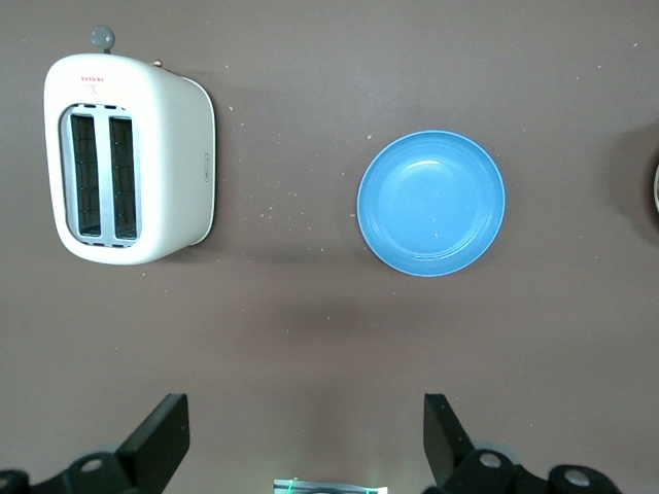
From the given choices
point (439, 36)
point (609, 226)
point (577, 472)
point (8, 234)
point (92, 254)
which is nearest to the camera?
point (577, 472)

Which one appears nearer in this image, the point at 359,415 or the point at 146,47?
the point at 146,47

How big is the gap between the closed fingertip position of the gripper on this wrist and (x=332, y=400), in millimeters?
514

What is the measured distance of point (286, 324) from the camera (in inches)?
24.45

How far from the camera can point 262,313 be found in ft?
2.034

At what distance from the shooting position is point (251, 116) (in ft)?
1.817

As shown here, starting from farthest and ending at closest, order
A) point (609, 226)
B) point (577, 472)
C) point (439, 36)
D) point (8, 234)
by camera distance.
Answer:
point (8, 234), point (609, 226), point (439, 36), point (577, 472)

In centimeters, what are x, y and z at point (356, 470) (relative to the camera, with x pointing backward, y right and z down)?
(-67.1, 4.0, 37.2)

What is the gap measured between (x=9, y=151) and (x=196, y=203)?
1.076 ft

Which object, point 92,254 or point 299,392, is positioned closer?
point 92,254

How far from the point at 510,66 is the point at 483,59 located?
36 mm

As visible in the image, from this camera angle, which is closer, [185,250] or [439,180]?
[439,180]

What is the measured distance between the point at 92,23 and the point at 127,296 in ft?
1.297

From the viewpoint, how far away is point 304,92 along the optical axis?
542 millimetres

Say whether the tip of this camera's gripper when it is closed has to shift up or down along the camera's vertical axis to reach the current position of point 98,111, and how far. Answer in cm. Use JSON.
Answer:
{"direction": "up", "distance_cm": 20.7}

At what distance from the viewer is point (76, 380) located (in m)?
0.674

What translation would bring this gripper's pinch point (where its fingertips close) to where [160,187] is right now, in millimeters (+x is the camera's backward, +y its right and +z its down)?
(-260, -174, -130)

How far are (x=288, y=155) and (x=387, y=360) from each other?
1.129ft

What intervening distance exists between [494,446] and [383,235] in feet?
1.295

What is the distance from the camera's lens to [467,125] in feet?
1.758

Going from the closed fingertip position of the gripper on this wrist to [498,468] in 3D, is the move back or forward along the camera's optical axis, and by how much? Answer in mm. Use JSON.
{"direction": "back", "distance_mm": 64}

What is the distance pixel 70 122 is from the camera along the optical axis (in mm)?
417

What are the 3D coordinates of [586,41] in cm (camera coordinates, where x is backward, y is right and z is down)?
(-50.2, 32.2, -26.6)

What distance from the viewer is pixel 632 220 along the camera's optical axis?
547mm

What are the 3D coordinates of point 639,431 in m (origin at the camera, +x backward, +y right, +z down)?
(-0.616, 0.477, 0.281)

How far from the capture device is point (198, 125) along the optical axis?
0.496 metres

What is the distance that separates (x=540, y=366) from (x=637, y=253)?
21.2 centimetres
